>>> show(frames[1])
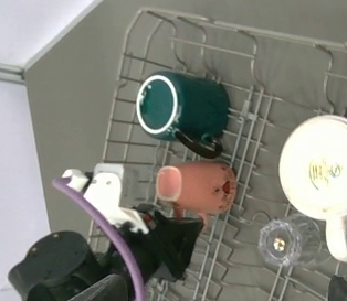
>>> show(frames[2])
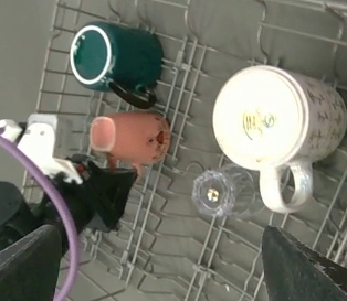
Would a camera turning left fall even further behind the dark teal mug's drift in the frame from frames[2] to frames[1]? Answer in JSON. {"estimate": "yes"}
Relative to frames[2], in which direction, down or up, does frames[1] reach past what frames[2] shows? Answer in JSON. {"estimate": "up"}
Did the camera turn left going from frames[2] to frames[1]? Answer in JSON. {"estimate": "yes"}
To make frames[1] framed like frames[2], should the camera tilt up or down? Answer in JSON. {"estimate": "down"}
